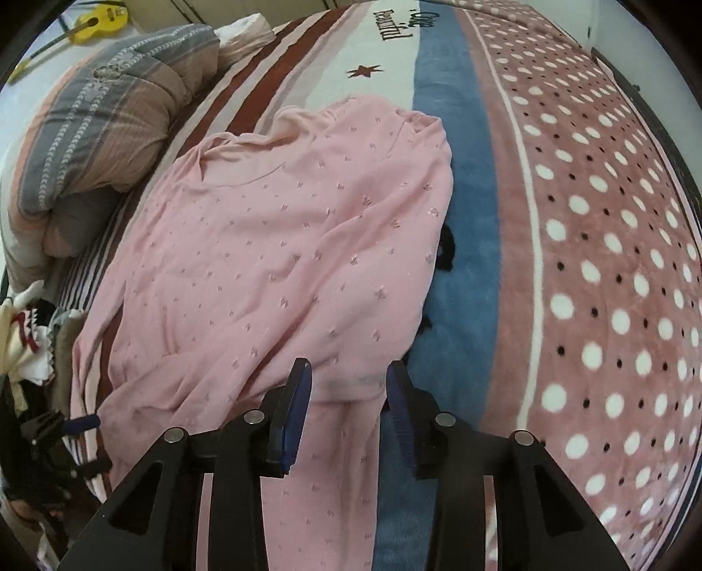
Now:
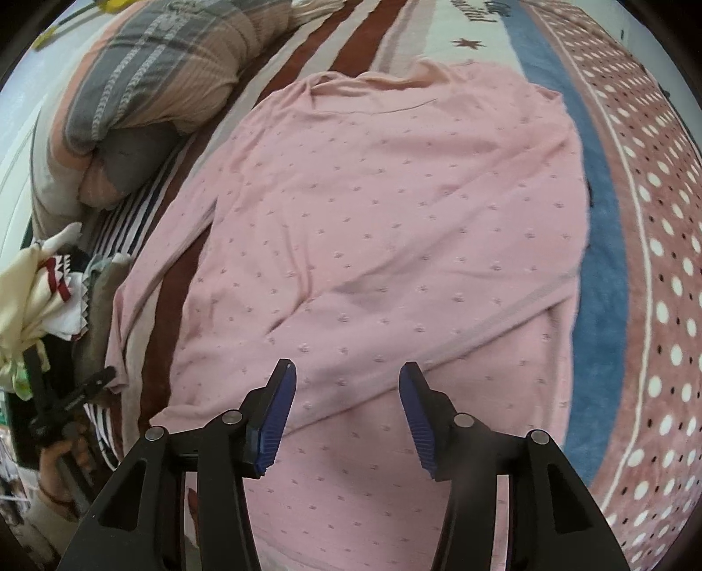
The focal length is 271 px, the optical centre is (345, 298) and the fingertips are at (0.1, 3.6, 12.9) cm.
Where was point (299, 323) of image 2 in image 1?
[168, 392]
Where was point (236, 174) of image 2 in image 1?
[139, 253]
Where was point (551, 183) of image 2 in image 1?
[387, 250]
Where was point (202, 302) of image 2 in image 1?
[118, 369]
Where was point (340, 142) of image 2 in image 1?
[205, 223]
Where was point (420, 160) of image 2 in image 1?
[259, 241]
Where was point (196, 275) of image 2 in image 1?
[113, 346]
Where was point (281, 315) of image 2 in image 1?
[159, 384]
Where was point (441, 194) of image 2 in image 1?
[267, 281]
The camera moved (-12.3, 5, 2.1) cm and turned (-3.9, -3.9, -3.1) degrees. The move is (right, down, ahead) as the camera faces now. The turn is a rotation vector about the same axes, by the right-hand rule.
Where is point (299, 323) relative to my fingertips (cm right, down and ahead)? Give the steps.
In image 1: (168, 392)
Lens distortion: too large to triangulate
Estimated depth ≈ 20.3 cm
Right of the camera = (x - centre x) × depth / focal length = (299 - 345) × 20.3 / 271 = -3.4 cm
Down from the camera = (y - centre y) × depth / focal length = (323 - 298) × 20.3 / 271 = 1.9 cm
From the fingertips = (right, down, depth) - fingertips = (-3.4, 1.9, 20.3) - (0.1, 3.6, 12.9) = (-3.5, -1.7, 7.4) cm
Between the fingers? no
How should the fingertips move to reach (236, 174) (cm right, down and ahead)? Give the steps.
In image 1: (139, 253)
Lens distortion: too large to triangulate
Estimated depth ≈ 27.7 cm
Right of the camera ≈ -12.8 cm
Down from the camera ≈ -14.7 cm
From the fingertips = (right, down, depth) - fingertips = (-12.8, -14.7, 27.7) - (0.1, 3.6, 12.9) = (-12.9, -18.3, 14.8) cm
Between the fingers? no
